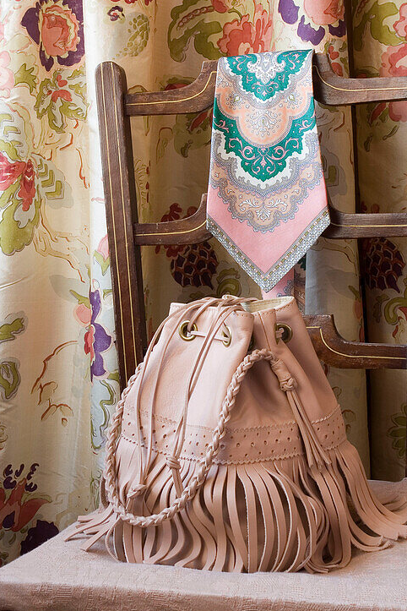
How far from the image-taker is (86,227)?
3.50 feet

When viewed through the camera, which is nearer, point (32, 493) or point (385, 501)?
point (385, 501)

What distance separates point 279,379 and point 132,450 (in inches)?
5.7

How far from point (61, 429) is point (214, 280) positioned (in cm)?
30

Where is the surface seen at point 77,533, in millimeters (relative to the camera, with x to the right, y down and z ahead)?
(-117, 211, 701)

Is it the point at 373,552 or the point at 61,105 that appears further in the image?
the point at 61,105

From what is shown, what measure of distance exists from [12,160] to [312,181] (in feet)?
1.35

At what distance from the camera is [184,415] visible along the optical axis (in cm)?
66

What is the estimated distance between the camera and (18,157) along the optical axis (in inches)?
39.4

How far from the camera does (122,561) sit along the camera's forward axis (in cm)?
65

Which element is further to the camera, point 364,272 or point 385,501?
point 364,272

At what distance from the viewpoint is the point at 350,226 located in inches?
33.2

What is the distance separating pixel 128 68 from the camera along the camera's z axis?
99 centimetres

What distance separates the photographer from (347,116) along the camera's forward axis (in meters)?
0.94

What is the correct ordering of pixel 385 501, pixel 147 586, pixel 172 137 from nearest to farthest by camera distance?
pixel 147 586, pixel 385 501, pixel 172 137

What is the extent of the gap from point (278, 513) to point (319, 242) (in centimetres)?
43

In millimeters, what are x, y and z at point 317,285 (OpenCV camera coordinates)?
(145, -26, 953)

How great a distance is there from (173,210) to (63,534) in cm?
50

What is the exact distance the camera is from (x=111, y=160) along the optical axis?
0.90m

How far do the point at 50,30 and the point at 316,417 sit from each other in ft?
2.26

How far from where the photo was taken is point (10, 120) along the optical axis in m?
1.00

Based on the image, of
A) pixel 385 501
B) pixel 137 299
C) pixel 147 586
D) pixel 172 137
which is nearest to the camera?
pixel 147 586

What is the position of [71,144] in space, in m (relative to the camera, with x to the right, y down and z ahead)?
(-0.19, -0.23, 1.06)
